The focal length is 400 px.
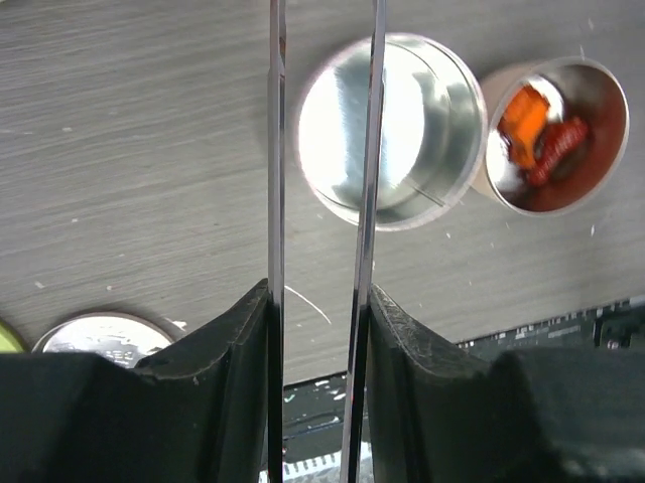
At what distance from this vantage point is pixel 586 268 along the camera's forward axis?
41.9 centimetres

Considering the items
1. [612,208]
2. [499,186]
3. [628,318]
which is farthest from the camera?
[628,318]

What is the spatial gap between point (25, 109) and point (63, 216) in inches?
3.32

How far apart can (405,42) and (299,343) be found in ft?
0.928

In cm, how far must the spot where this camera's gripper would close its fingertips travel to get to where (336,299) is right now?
24.1

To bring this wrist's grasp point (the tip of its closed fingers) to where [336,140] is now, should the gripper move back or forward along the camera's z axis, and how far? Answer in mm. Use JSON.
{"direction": "forward", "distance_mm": 183}

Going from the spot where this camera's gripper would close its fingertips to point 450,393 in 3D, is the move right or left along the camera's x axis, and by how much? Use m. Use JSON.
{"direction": "right", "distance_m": 0.018}

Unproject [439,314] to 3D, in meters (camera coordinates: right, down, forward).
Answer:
(0.122, 0.074, 0.412)

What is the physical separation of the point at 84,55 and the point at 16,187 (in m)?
0.117

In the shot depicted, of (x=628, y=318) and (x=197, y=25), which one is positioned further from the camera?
(x=628, y=318)

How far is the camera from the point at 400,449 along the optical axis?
75mm

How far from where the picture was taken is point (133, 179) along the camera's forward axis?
12.56 inches

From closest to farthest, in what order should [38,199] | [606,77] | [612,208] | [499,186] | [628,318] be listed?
[606,77], [38,199], [499,186], [612,208], [628,318]

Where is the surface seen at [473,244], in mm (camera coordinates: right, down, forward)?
(147, 1, 388)

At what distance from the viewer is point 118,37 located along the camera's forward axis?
11.14 inches

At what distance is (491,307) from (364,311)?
1.115 ft

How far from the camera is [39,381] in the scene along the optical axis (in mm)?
33

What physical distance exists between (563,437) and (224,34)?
326mm

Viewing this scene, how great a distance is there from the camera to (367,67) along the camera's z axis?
0.316m

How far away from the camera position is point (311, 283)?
14.82 inches

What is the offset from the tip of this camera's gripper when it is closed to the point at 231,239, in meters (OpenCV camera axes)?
(-0.079, -0.020, 0.200)

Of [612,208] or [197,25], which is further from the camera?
[612,208]

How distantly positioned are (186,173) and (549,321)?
40.8 cm

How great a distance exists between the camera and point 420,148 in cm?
34.5

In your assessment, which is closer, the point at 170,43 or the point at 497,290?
the point at 170,43

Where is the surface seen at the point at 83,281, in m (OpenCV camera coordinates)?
(-0.209, 0.033, 0.342)

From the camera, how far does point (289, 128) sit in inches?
12.74
